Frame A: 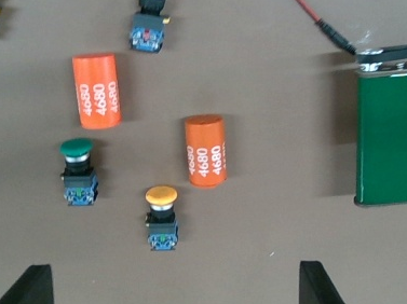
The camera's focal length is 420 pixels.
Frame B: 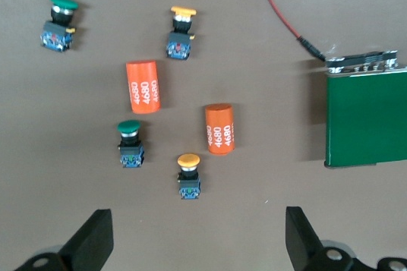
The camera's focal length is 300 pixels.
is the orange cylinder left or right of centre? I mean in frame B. Left
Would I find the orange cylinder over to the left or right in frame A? Left
